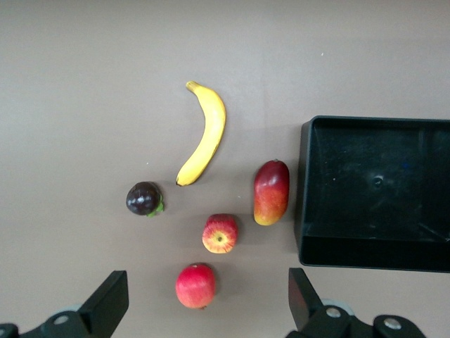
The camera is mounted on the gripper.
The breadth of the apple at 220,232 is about 2.5 inches.
